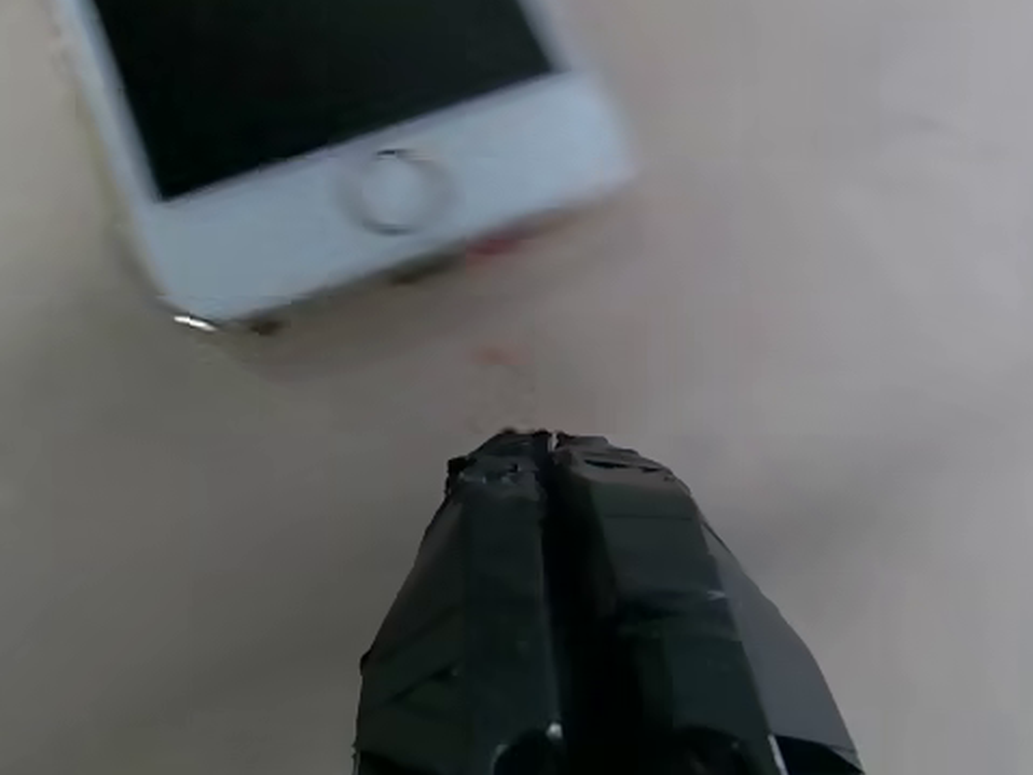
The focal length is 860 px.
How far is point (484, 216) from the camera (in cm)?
10.7
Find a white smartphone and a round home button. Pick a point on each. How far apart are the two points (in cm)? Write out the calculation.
White smartphone: pixel (333, 156), depth: about 10.6 cm
Round home button: pixel (402, 188), depth: about 10.6 cm
Offset in the image plane: about 0.9 cm
Depth offset = 10.6 - 10.6 = 0.0 cm
Straight-line distance = sqrt(offset in the image plane^2 + depth offset^2) = sqrt(0.9^2 + 0.0^2) = 0.9 cm
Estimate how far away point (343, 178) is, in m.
0.10
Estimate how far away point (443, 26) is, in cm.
11.0
